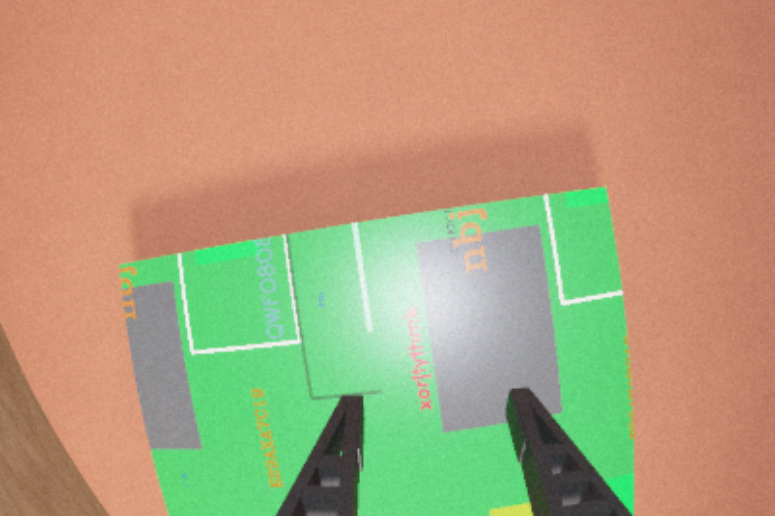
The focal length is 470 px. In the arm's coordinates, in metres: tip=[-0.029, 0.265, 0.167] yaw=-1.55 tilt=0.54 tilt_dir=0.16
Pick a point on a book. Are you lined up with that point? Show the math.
Book: at (397, 343)
Where the gripper would land: (434, 355)
Gap right in the picture ≈ -0.015 m
Gap up in the picture ≈ 0.005 m
Picture right, in the arm's axes = (cos(yaw), sin(yaw)) = (cos(-1.55), sin(-1.55)) = (0.021, -1.000)
Picture up, in the arm's axes = (-sin(yaw), cos(yaw)) = (1.000, 0.021)
Move = gap right × picture right + gap up × picture up = -0.015 × (0.021, -1.000) + 0.005 × (1.000, 0.021) = (0.005, 0.015) m
New position = tip + move = (-0.029, 0.265) + (0.005, 0.015) = (-0.024, 0.280) m
Distance to move = √(0.005² + 0.015²) = 0.016 m
Lined up (within 0.02 m)? 0.016 < 0.02, so yes
